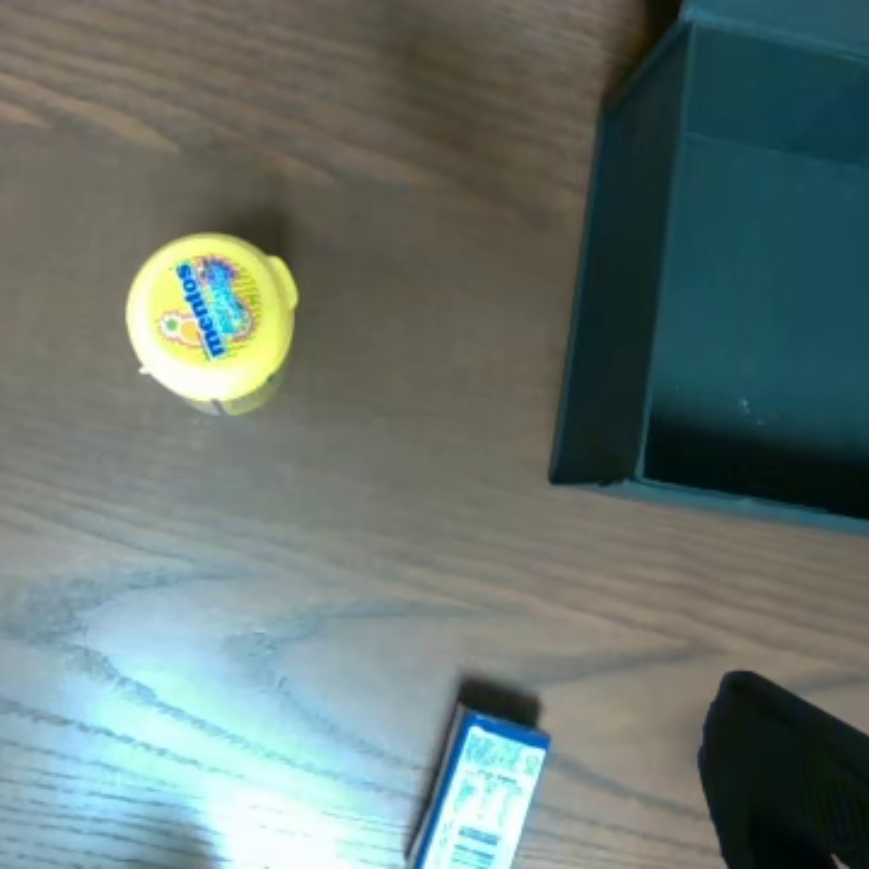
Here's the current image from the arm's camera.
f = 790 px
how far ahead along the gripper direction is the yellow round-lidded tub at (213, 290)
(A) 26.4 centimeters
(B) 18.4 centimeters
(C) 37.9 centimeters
(B)
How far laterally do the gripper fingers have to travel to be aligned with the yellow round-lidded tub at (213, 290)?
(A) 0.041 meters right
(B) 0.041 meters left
(B)
